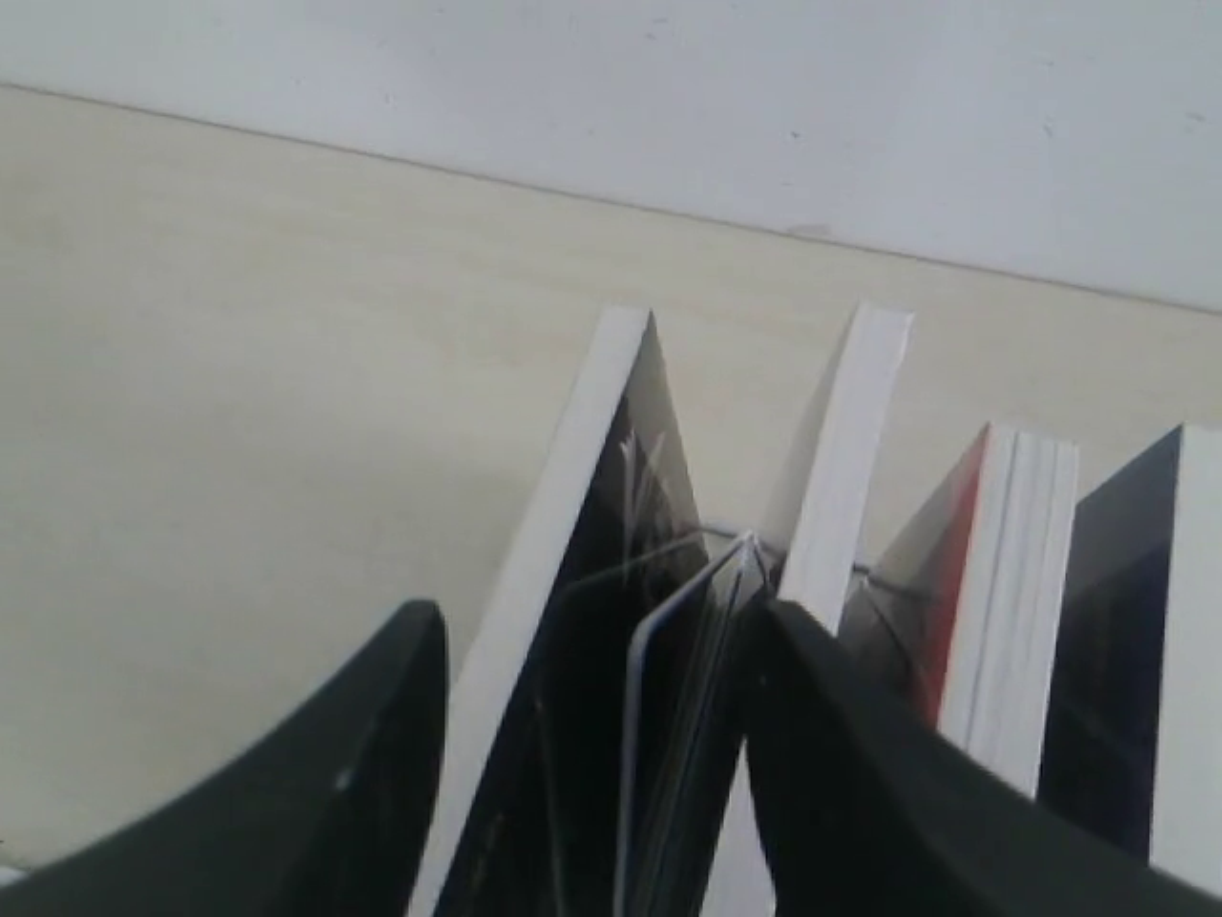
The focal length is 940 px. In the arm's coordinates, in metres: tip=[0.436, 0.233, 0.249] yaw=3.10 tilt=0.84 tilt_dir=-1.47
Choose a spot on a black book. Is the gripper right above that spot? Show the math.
Black book: at (573, 725)
Spot straight below the gripper: (696, 819)
Offset right in the image ≈ -0.018 m
Offset up in the image ≈ 0.007 m
Image right, in the arm's axes = (cos(yaw), sin(yaw)) = (cos(3.10), sin(3.10)) = (-0.999, 0.042)
Image up, in the arm's axes = (-sin(yaw), cos(yaw)) = (-0.042, -0.999)
Move = offset right * image right + offset up * image up = -0.018 * (-0.999, 0.042) + 0.007 * (-0.042, -0.999) = (0.018, -0.008) m
Target = tip + move = (0.436, 0.233) + (0.018, -0.008) = (0.454, 0.225) m
Length of the move = sqrt(0.018^2 + (-0.008)^2) = 0.01970 m
Lined up (within 0.02 m)? 0.01970 < 0.02, so yes
